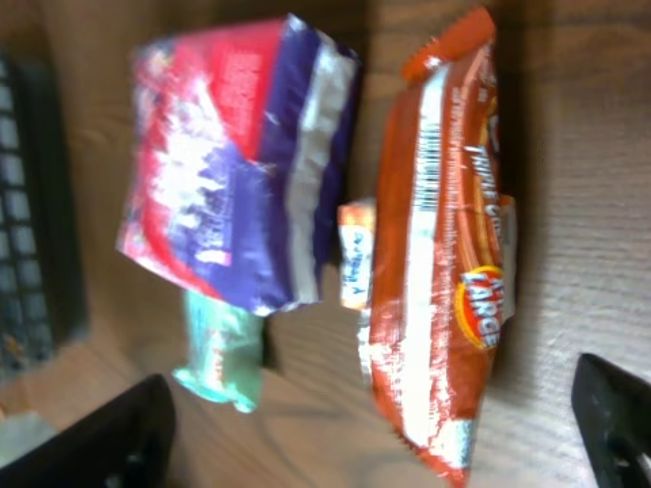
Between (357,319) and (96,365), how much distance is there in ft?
1.453

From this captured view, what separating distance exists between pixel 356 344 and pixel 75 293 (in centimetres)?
41.1

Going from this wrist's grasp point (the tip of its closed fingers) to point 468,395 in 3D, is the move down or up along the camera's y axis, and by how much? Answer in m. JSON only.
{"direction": "down", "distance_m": 0.021}

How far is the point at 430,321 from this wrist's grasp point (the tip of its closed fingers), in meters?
0.069

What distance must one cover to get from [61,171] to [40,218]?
55 mm

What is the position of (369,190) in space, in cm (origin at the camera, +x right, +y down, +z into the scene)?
(2.3, -2.7, 22.3)

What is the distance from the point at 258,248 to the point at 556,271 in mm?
124

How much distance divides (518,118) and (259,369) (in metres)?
0.231

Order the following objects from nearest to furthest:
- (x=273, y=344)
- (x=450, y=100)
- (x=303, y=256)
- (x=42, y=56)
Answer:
(x=450, y=100), (x=303, y=256), (x=273, y=344), (x=42, y=56)

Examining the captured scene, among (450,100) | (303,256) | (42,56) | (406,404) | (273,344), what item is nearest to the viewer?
(450,100)

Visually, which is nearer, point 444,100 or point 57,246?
point 444,100

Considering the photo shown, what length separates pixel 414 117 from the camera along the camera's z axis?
15.8 centimetres

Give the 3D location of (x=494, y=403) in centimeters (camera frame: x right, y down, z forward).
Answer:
(7.7, 7.3, 19.6)

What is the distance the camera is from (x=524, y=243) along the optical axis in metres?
0.173

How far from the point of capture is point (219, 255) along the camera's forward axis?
0.208 m

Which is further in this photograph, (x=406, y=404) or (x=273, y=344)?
(x=273, y=344)

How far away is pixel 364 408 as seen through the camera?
25.5cm

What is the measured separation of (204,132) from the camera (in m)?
0.205

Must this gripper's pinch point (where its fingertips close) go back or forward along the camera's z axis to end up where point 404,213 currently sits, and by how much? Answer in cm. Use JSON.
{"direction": "forward", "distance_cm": 6.5}

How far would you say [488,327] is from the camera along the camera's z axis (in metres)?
0.154

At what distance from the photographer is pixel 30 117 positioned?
0.458m

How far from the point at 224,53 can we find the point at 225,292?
108 millimetres

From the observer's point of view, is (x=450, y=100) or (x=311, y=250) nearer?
(x=450, y=100)

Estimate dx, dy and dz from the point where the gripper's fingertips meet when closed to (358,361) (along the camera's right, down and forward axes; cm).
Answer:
(1.2, 3.2, 15.5)

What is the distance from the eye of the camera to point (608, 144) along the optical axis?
0.146 m

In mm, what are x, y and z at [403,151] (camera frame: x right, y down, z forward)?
(29, -35, 162)

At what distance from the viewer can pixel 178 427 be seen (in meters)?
0.089
